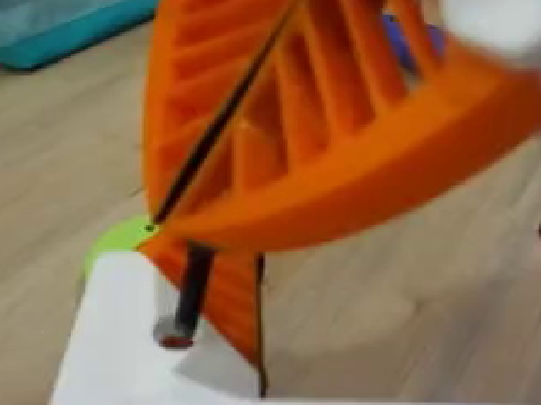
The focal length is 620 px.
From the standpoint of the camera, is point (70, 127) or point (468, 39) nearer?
point (468, 39)

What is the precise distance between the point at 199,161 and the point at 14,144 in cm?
41.4

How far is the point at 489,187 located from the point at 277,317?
0.217 meters

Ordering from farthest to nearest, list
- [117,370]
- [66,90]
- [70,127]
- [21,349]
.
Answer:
[66,90] → [70,127] → [21,349] → [117,370]

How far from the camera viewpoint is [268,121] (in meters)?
0.121

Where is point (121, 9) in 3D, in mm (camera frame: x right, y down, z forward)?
(-161, -208, 654)

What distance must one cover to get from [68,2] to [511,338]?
50.1 cm

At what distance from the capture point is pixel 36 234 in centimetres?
41.5

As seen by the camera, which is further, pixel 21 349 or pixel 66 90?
pixel 66 90

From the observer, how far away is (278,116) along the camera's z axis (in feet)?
0.398

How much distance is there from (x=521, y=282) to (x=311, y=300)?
141 mm

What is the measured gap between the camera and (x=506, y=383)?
34.8cm

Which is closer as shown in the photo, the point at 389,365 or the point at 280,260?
the point at 389,365

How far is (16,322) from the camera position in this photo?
14.00 inches

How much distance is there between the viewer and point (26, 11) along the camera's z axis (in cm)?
57.3

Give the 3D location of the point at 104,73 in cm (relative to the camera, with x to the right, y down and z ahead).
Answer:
(-16.2, -12.5, 59.3)

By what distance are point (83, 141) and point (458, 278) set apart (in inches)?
12.11

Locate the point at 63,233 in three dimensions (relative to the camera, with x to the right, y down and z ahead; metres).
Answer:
(-0.140, 0.021, 0.416)

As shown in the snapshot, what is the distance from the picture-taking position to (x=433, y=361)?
1.165 ft

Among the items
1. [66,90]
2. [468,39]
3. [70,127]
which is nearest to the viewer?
[468,39]

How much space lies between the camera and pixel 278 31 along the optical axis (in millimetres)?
121

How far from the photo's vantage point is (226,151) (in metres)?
0.122
